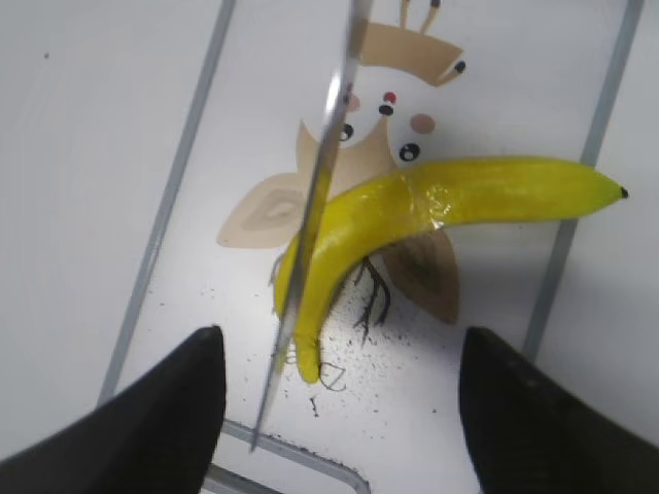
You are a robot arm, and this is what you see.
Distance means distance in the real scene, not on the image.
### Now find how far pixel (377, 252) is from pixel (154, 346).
5.5 in

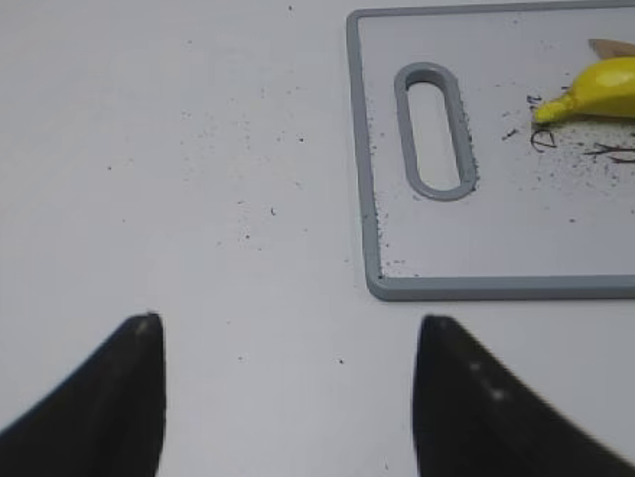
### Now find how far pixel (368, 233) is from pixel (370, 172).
1.7 in

